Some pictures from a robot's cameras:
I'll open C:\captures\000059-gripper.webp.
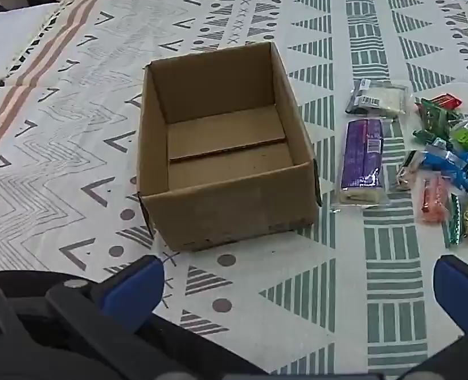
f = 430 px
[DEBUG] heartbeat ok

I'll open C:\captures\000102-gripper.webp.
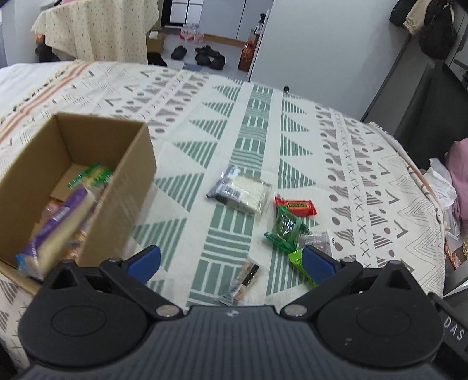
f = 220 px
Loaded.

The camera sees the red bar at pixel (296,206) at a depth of 29.3 centimeters.
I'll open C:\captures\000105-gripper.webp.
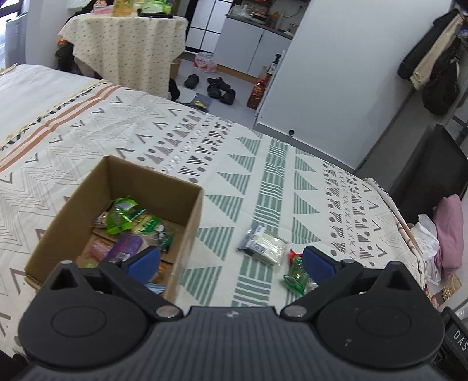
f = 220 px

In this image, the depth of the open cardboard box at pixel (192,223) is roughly 23.4 centimeters.
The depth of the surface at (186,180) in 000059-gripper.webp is 46.2 centimeters.
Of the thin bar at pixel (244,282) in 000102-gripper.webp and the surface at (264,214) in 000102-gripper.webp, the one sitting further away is the surface at (264,214) in 000102-gripper.webp.
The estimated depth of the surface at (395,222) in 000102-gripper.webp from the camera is 32.7 centimeters.
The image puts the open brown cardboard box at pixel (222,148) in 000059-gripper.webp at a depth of 47.4 centimeters.
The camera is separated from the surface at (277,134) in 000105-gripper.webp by 154.0 centimeters.
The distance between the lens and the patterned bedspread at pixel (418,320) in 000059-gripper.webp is 33.8 centimeters.
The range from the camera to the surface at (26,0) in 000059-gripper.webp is 120.4 centimeters.
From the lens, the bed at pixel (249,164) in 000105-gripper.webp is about 51.5 centimeters away.
